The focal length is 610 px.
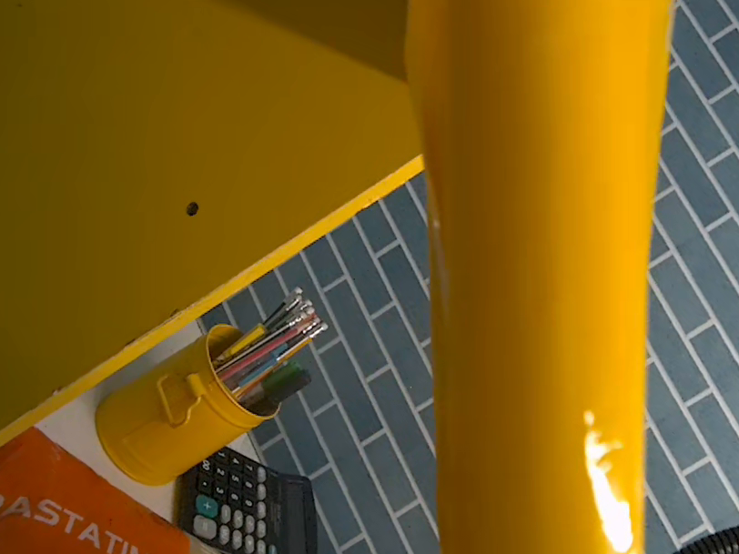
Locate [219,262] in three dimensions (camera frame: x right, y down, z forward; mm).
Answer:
(-59, -5, 294)

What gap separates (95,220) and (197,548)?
1.022 feet

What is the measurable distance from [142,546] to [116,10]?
1.100 feet

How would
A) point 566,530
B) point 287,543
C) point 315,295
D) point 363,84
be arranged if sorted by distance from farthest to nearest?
point 315,295, point 287,543, point 363,84, point 566,530

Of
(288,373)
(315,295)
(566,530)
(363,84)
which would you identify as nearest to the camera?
(566,530)

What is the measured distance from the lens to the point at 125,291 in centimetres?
31.0

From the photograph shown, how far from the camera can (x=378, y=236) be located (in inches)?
32.48

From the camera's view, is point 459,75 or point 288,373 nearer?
point 459,75

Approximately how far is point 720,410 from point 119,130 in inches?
24.65

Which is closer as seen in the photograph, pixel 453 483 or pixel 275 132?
pixel 453 483

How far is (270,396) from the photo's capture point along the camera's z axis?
606mm

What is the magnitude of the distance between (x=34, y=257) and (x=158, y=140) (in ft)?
0.249

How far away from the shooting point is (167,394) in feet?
1.864

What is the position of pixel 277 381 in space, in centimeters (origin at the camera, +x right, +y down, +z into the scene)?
(-7.6, 9.3, 61.1)

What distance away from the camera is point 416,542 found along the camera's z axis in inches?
29.41

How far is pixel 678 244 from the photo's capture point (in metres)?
0.673

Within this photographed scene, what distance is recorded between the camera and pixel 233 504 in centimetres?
64.6

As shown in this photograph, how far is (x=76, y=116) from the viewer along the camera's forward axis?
1.099 feet

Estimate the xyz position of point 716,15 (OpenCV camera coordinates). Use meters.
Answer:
(0.430, -0.307, 0.695)

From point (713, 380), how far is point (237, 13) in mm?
599

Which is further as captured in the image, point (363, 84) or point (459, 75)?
point (363, 84)

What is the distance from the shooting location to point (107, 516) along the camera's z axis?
0.485 meters

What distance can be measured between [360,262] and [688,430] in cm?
45.5
